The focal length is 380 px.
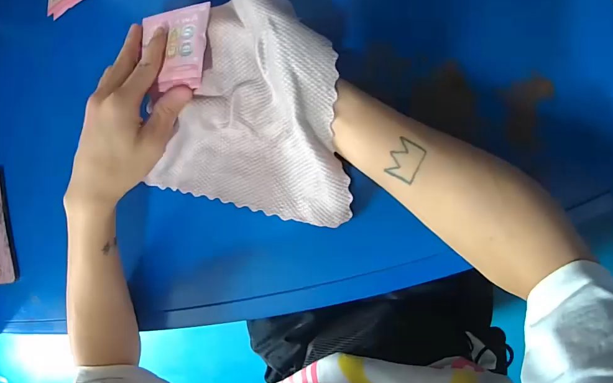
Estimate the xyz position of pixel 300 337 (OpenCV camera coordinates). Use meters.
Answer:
(-0.004, 0.214, 0.535)

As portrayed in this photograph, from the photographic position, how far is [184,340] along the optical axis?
4.799 feet

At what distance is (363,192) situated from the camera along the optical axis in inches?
12.12

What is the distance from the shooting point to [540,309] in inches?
8.62

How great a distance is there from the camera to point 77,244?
28.0 centimetres

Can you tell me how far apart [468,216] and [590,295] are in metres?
0.11

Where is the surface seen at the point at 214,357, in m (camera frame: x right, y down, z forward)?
(-0.346, 0.665, 1.387)

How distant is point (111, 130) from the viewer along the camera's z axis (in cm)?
25.7

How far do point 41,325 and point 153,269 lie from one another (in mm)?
238

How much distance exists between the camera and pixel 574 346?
0.17 metres

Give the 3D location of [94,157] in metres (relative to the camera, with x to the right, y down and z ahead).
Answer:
(-0.161, -0.025, 0.260)

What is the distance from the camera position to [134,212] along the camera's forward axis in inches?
14.31

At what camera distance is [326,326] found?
52.8 centimetres

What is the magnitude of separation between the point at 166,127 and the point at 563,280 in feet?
1.04

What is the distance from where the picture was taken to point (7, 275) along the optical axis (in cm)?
40.0
